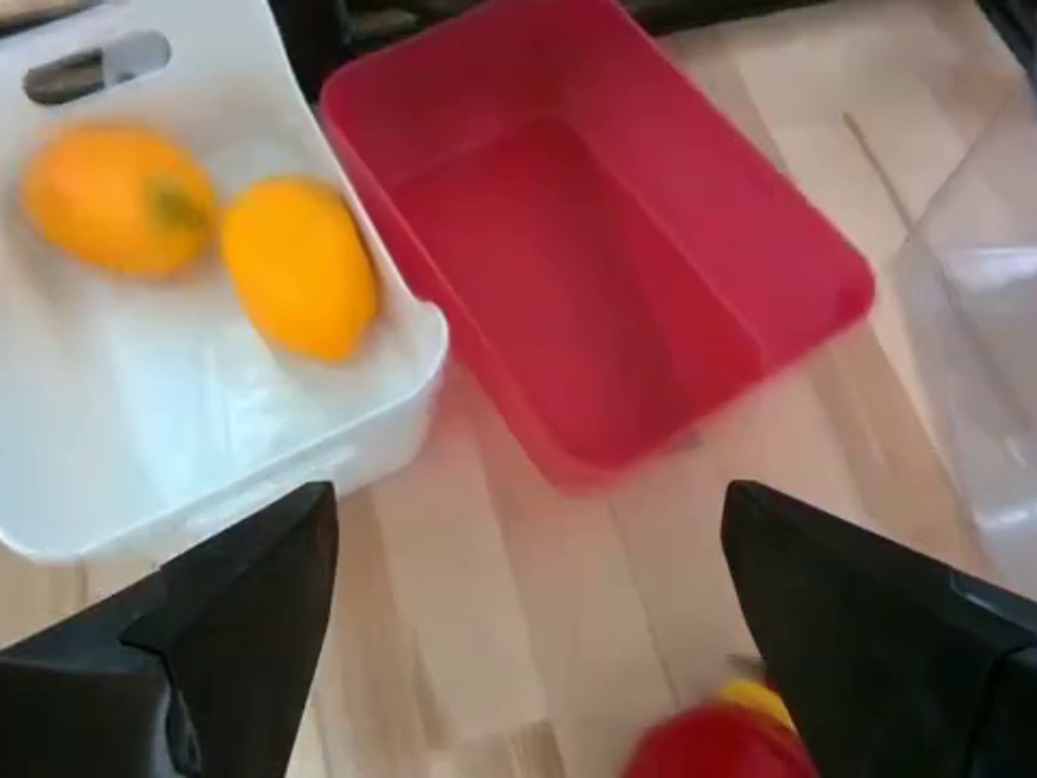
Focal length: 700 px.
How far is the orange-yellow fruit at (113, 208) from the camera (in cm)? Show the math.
Actual size ≈ 5.9 cm
Edges: (88, 260), (152, 133)
Size in pixels = sqrt((152 - 88)^2 + (260 - 133)^2) = 142 px
Distance from the camera = focal length * actual size / size in pixels = 700 * 5.9 / 142 = 29.1 cm
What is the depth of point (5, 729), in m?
0.041
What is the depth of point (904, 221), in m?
0.320
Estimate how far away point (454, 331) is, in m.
0.256
